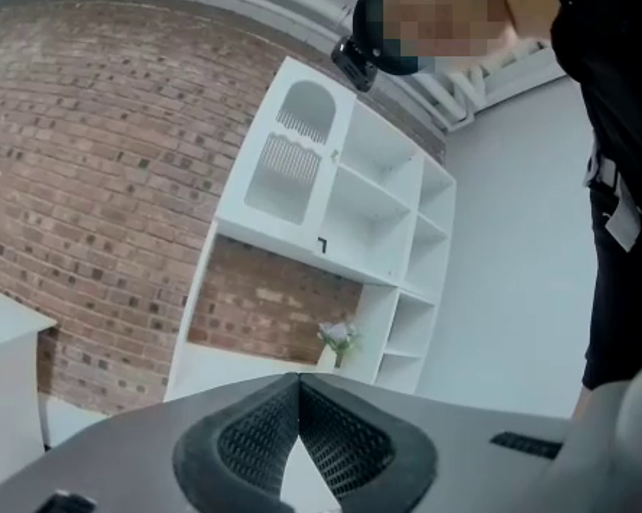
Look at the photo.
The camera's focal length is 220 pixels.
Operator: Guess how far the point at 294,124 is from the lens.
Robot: 624 millimetres
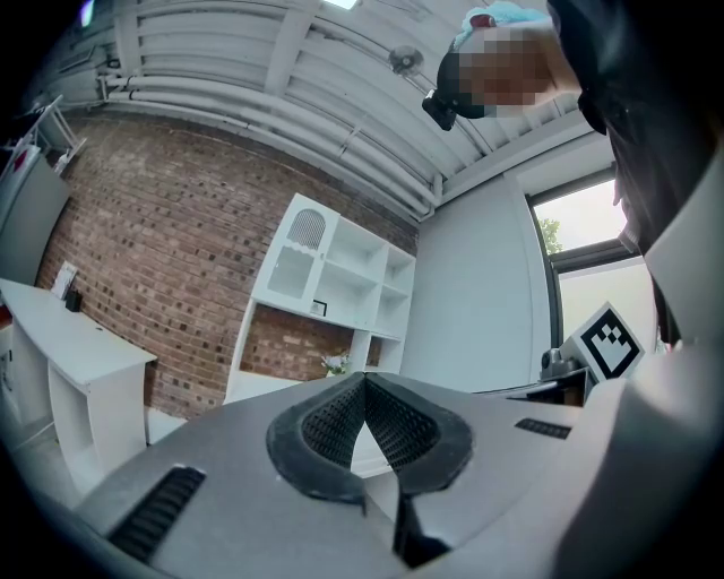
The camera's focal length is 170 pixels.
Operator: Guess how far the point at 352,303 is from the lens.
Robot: 1254 millimetres
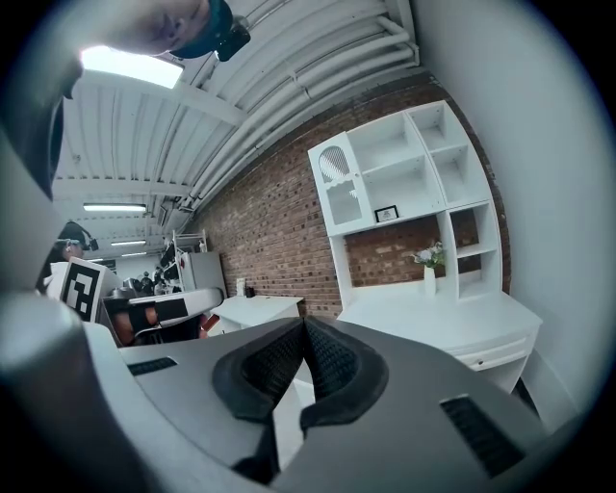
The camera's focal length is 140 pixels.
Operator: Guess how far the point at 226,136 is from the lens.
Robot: 1533 millimetres
